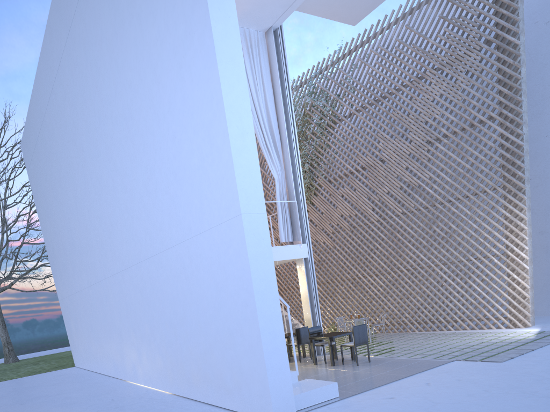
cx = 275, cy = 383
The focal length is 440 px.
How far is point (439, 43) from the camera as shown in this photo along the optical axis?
535 centimetres

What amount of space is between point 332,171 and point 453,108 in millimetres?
2059

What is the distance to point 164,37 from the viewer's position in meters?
3.05

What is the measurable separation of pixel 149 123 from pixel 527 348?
3.85m

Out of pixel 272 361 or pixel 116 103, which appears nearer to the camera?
pixel 272 361

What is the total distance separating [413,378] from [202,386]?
1.84 metres

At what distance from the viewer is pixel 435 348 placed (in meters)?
4.89

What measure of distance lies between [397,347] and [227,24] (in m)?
3.64

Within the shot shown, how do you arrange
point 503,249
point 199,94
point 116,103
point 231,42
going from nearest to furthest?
point 231,42
point 199,94
point 116,103
point 503,249

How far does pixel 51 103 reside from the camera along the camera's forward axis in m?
5.90

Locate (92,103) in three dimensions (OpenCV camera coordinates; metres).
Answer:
(-1.88, -2.89, 4.56)

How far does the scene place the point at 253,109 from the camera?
4.96 metres

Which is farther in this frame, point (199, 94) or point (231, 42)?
point (199, 94)

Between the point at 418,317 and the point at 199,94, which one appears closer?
the point at 199,94

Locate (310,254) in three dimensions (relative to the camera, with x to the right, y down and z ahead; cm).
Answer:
(43, -159, 544)

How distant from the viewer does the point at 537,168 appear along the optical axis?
5743 millimetres

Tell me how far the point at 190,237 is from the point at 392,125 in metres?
4.14

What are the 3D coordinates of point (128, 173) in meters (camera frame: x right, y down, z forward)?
(-1.39, -2.00, 4.20)

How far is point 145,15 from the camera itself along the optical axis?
3196mm

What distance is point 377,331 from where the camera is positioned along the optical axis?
702 cm

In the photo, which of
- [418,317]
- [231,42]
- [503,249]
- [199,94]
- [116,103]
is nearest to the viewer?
[231,42]

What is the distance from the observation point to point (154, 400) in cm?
450

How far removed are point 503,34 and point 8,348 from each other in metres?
14.3
